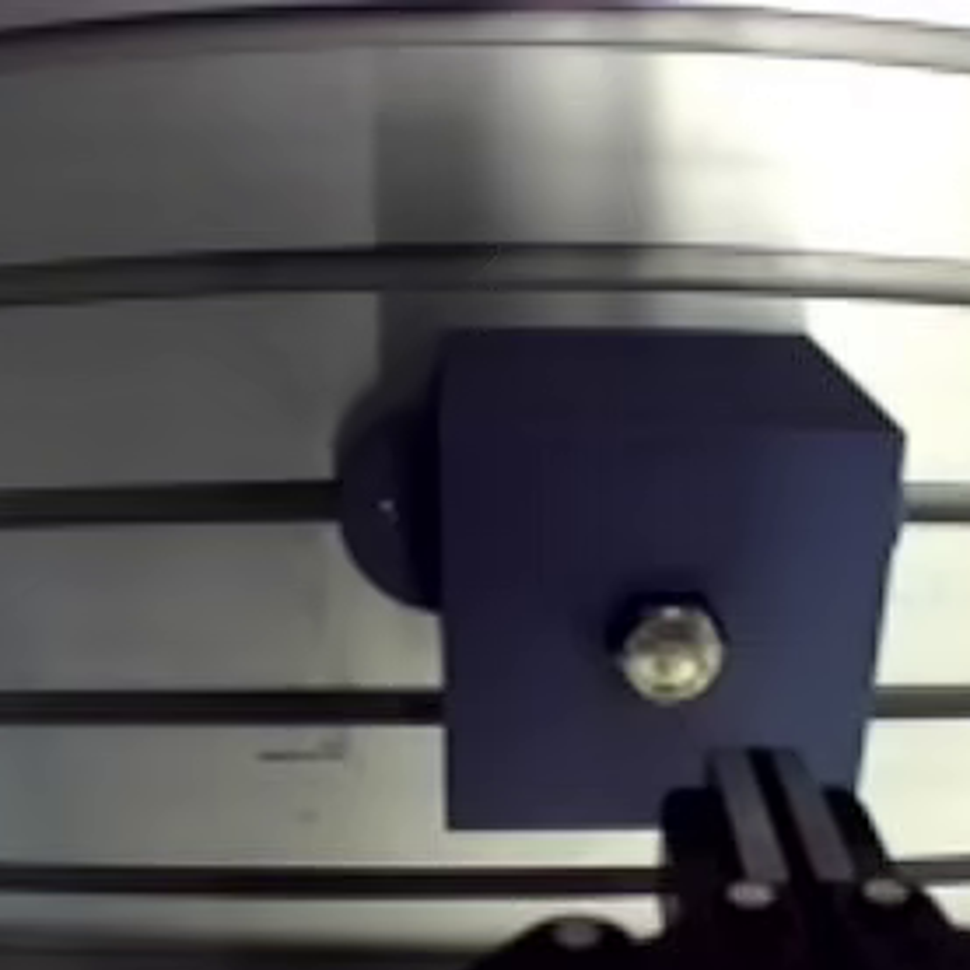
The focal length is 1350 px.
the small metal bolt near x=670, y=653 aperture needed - 18 millimetres
